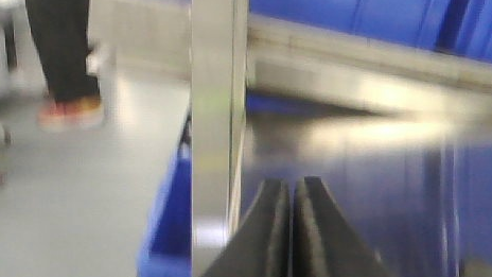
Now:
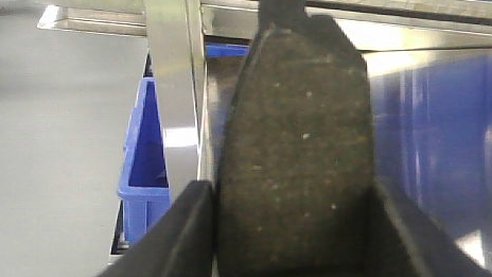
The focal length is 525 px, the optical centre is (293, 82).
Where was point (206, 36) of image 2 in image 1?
[248, 89]
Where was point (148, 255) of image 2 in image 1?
on the gripper
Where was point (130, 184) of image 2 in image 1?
[153, 252]
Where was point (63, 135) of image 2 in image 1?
[83, 219]
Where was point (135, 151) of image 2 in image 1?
[159, 219]
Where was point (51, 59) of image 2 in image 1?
[83, 146]
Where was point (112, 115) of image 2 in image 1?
[135, 203]
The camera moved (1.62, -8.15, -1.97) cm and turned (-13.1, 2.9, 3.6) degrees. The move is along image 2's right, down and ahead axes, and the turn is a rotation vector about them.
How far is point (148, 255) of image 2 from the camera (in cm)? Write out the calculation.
Match in image 1: it moves with the camera, so can't triangulate
Depth by eye ≈ 8.6 cm
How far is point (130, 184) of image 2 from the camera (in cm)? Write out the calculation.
Match in image 1: (153, 252)
Lens distortion: small
Without the rotation = (153, 252) rotated by (13.1, -2.9, -3.6) degrees = (138, 137)
Disparity in y = 137 - 184 = -47 px
Pixels from centre = 137 - 82 = 55 px
Depth = (focal length × move down - pixels from centre × move ahead) / disparity = (525 × (-8.15) - 55 × (-1.97)) / (-47) = (-4278.75 - (-108.35)) / (-47) = -4170.4 / (-47) = 88.7 cm
